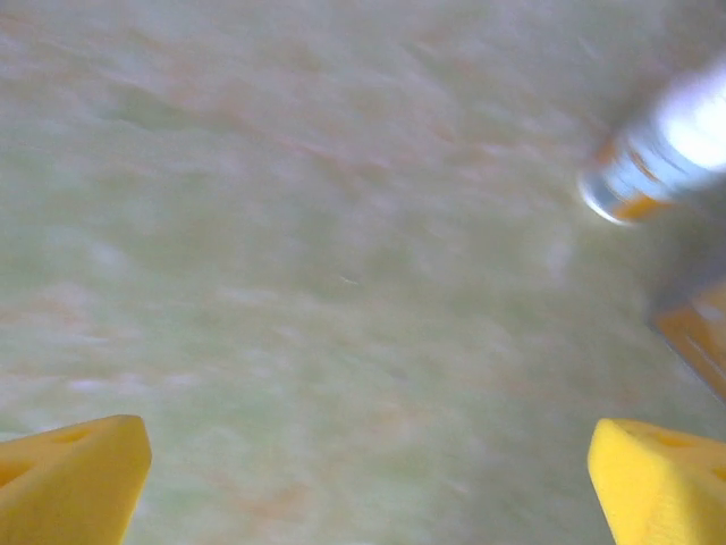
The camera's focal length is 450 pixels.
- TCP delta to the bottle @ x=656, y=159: 15 cm to the right, 1 cm up and 16 cm forward
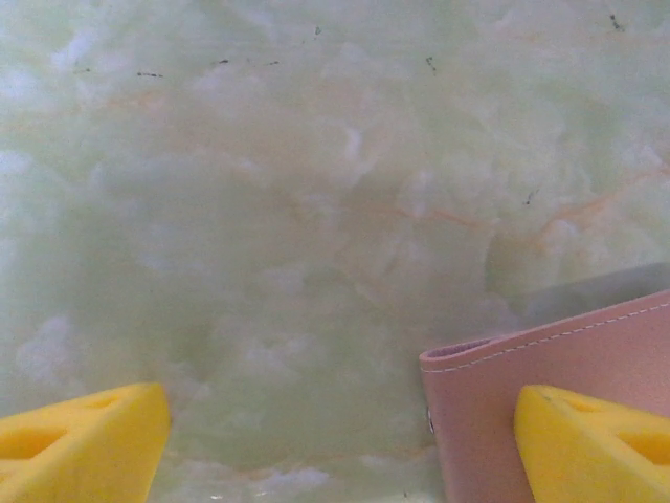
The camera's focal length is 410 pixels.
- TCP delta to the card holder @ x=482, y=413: 3 cm to the right, 1 cm down and 0 cm back
